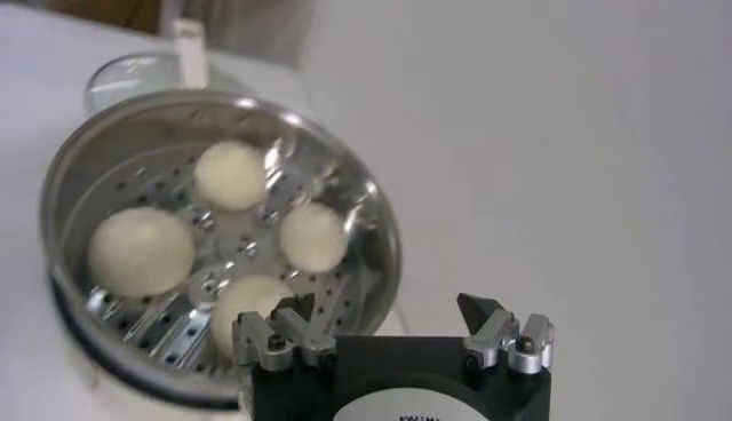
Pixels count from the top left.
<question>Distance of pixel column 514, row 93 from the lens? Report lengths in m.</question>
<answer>0.441 m</answer>
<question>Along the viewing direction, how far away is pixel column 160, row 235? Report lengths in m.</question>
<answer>0.302 m</answer>
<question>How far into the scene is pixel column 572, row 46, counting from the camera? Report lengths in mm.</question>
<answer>386 mm</answer>
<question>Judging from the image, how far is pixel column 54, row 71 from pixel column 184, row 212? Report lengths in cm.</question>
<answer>42.0 cm</answer>
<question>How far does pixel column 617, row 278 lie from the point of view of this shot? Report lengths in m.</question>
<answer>0.362 m</answer>
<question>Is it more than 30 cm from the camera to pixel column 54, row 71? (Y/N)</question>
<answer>Y</answer>
